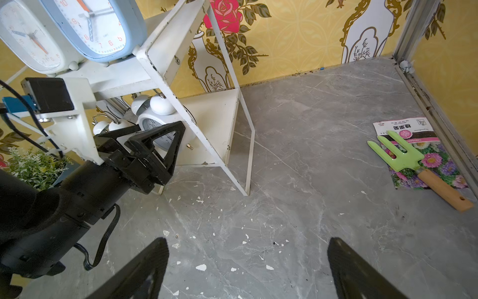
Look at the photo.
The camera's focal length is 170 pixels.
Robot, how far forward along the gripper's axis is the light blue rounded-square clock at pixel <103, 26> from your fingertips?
18.0 cm
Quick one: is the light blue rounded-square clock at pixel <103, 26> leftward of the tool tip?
Yes
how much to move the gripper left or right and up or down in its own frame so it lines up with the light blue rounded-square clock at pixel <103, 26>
17.2 cm left, 12.2 cm up
